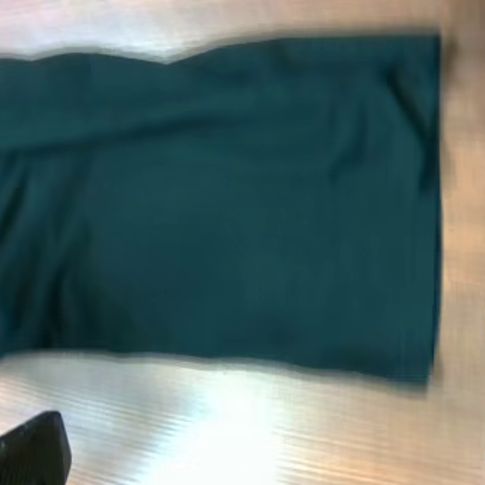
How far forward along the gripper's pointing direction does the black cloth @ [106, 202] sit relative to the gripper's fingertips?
The black cloth @ [106, 202]: 12 inches.
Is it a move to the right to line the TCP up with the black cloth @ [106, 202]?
No.
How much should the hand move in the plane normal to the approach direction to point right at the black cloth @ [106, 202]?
The gripper should go 6 inches to the left and 2 inches down.
